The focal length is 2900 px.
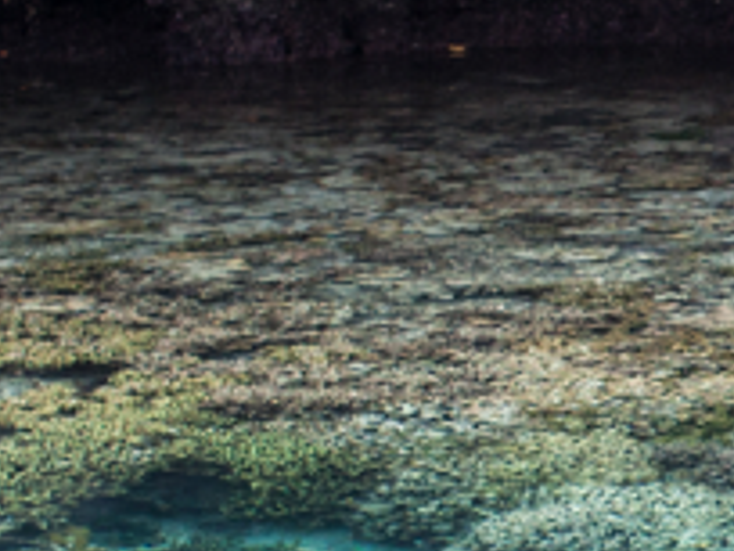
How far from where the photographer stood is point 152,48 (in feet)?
40.0

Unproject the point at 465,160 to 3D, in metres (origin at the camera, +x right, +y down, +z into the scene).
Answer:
(0.27, -0.32, 8.19)

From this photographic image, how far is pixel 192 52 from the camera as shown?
12.1 m

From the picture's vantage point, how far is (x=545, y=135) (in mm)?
8823

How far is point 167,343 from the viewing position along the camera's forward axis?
17.9ft

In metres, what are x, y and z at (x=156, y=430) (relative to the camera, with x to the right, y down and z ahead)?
(-0.30, 0.23, 4.67)

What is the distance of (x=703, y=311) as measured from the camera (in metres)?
5.57

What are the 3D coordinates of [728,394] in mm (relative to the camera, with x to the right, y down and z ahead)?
(577, 196, 4750)

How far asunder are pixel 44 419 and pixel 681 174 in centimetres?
327

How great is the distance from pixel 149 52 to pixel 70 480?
795 cm

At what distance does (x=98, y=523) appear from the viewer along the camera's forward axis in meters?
4.09

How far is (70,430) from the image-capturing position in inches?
185

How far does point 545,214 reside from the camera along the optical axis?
23.1 feet

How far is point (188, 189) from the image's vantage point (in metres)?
7.74
